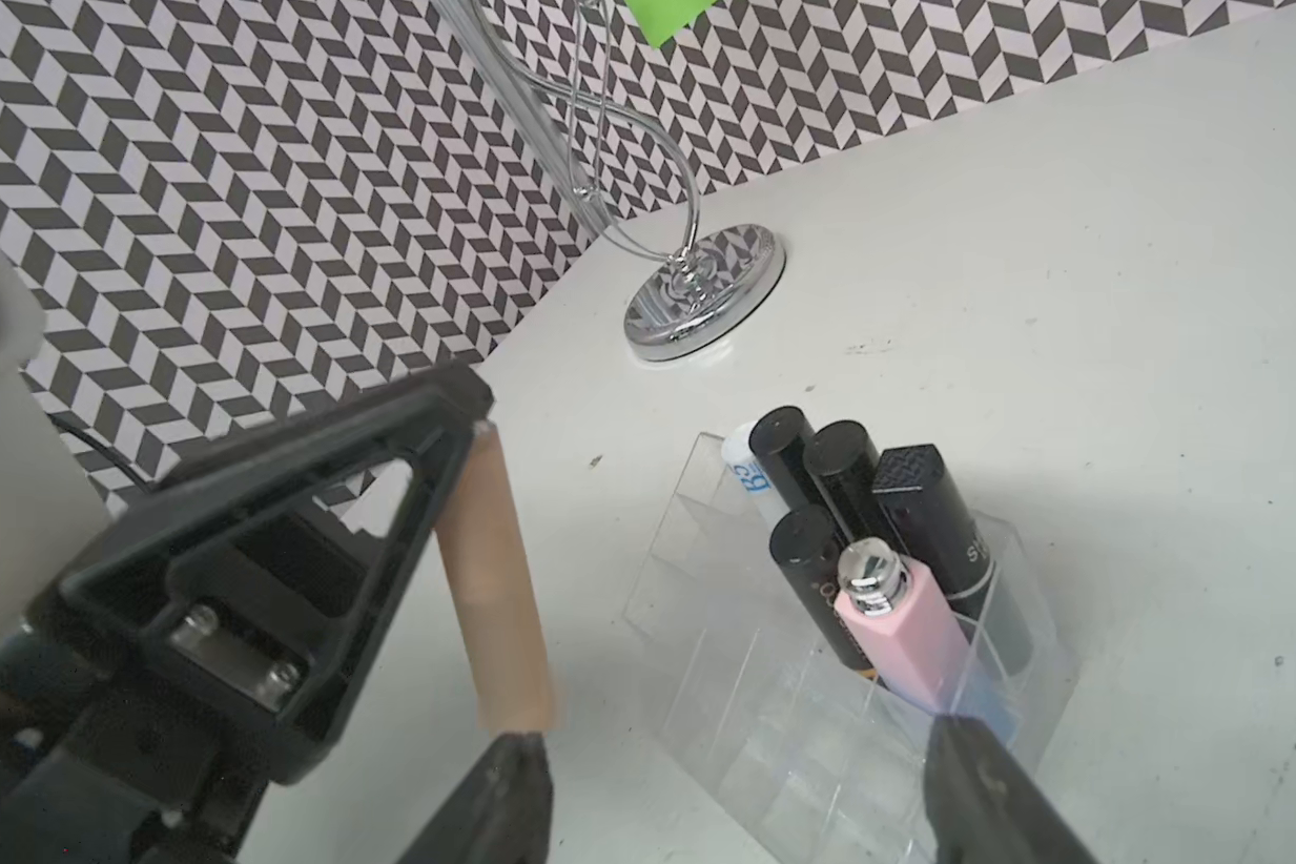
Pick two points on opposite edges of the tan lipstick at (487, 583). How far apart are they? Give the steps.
True size ≈ 2.0 cm
Edges: (450, 592), (530, 574)
Apparent size = √((530 − 450)² + (592 − 574)²) = 82 px
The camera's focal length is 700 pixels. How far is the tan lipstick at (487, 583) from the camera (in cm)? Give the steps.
Depth = focal length × true size / apparent size = 700 × 2.0 / 82 = 17.1 cm
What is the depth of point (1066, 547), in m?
0.26
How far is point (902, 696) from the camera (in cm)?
19.6
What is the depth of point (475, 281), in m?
0.85
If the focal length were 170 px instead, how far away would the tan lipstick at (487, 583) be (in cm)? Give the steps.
Depth = focal length × true size / apparent size = 170 × 2.0 / 82 = 4.1 cm
